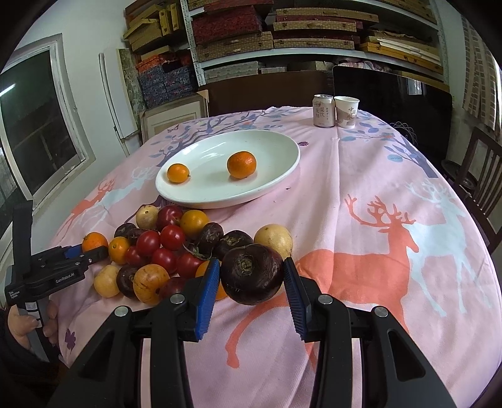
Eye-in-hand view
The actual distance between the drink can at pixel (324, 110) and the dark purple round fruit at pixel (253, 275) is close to 49.8 cm.
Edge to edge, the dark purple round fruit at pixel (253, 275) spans 3.9 cm.
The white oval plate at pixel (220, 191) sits 29.5 cm from the camera.
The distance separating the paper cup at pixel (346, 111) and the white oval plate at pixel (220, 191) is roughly 40.4 cm.
